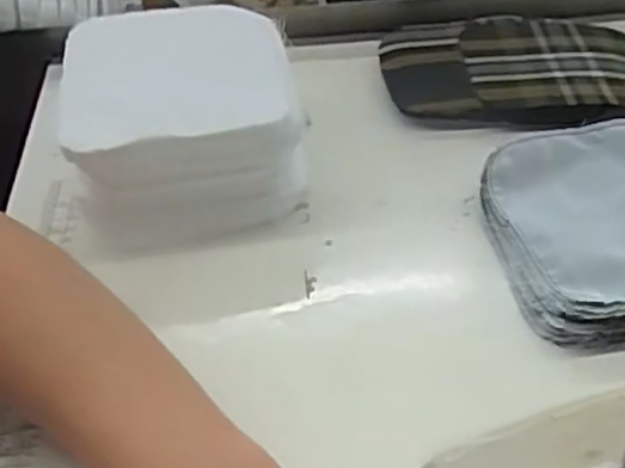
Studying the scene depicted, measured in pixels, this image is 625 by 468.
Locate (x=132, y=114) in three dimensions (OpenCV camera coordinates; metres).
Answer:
(-0.118, -0.078, 0.537)

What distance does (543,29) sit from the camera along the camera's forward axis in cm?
59.6

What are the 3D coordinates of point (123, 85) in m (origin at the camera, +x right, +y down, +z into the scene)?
(-0.121, -0.096, 0.529)

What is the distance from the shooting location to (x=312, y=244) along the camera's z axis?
434mm

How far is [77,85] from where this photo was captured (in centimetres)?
53.2

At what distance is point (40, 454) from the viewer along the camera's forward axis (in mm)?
330

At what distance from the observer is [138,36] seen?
0.51 meters

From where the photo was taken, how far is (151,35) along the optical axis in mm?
513

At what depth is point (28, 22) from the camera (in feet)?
2.00

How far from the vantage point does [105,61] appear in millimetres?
523

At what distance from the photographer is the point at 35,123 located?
63.4 cm
